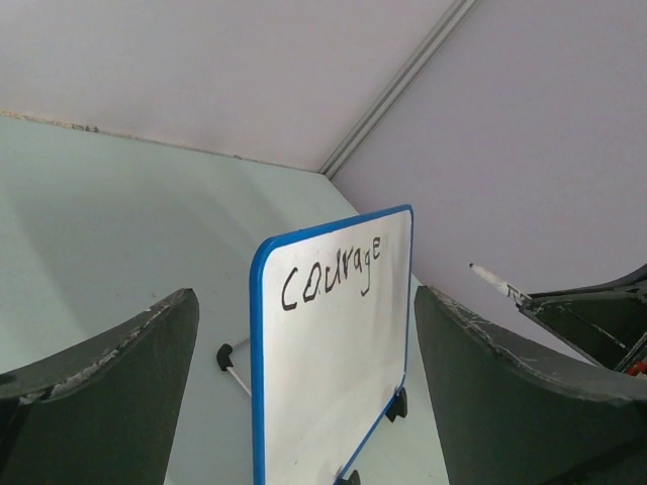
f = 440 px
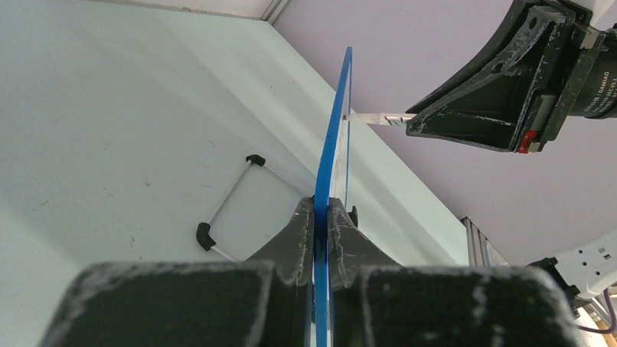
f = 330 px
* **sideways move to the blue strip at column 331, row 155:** Right by 0.4 cm.
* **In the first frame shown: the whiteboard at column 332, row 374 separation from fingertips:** 18.6 cm.
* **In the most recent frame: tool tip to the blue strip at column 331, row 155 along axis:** 1.8 cm.
